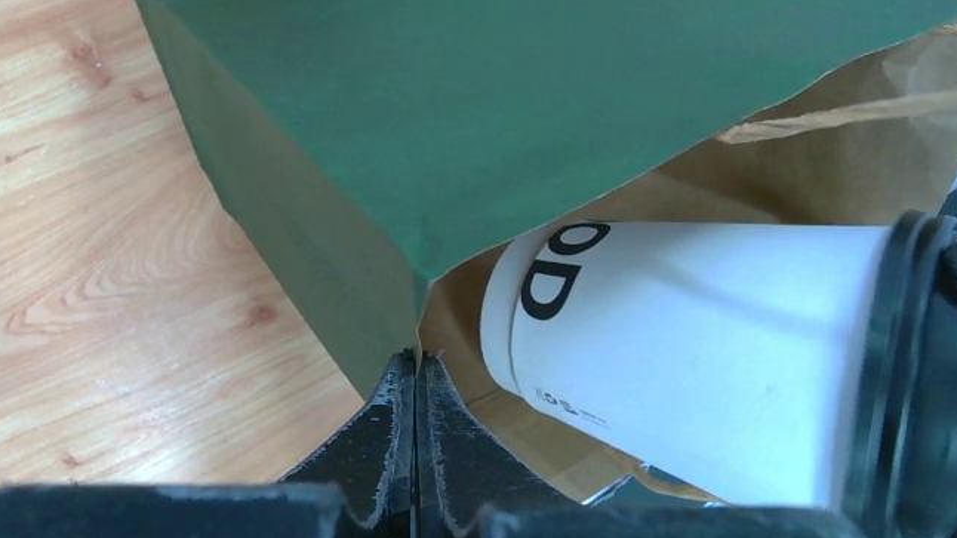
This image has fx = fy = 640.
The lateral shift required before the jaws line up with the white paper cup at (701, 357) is 67 mm to the right.
